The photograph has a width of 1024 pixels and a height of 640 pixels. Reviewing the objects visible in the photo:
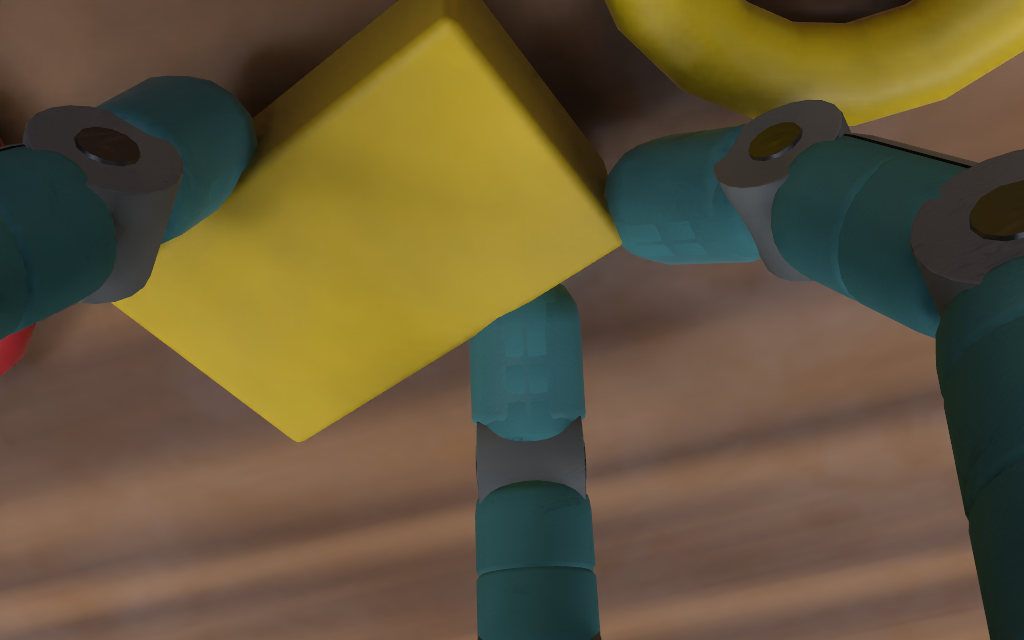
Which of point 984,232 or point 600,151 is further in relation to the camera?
point 600,151

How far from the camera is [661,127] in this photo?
171 mm

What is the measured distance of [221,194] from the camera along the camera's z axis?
0.450 ft

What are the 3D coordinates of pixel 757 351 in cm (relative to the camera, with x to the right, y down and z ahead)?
(5.8, 0.7, 20.7)

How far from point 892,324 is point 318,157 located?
0.139m

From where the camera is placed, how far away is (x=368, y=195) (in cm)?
14.3

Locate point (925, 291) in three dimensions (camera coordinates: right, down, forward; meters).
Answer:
(0.048, -0.003, 0.101)

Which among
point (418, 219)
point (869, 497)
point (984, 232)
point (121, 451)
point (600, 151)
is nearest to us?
point (984, 232)

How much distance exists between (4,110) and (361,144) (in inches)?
3.04

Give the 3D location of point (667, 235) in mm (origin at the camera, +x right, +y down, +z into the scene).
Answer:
(25, -14, 143)

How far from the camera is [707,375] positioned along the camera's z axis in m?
0.211

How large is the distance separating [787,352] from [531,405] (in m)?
0.079

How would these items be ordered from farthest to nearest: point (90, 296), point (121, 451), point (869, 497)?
point (869, 497)
point (121, 451)
point (90, 296)

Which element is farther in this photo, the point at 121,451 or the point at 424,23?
the point at 121,451

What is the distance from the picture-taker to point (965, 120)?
172 millimetres

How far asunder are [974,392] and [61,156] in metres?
0.107

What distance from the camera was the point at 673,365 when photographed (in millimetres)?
209

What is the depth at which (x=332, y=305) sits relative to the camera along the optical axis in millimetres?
156

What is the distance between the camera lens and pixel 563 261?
153mm

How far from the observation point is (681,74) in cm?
14.8

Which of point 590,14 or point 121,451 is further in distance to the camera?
point 121,451

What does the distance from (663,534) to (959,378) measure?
17.1cm

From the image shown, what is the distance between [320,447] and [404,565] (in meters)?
0.052
